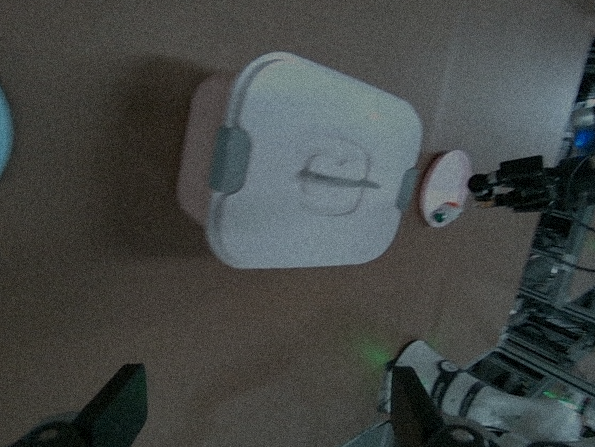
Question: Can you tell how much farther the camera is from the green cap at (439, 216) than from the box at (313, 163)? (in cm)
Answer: My estimate is 50.9 centimeters.

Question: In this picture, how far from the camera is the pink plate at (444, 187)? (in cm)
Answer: About 98.4 centimeters.

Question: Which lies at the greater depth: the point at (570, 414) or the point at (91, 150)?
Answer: The point at (570, 414), I'd say.

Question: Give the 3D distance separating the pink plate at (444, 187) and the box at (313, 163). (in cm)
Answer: 58.9 centimeters

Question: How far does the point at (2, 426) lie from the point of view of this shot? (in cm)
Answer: Close to 50.0 centimeters.

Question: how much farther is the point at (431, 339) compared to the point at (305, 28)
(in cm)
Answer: Roughly 57.5 centimeters farther from the camera.

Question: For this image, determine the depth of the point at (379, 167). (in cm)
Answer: It's 57.6 centimeters away.

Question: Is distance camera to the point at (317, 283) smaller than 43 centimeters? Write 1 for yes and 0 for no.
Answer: 0

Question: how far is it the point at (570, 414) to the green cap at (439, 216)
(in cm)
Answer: Straight line: 49.5 centimeters.

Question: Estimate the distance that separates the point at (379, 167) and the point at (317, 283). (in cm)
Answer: The distance is about 30.5 centimeters.

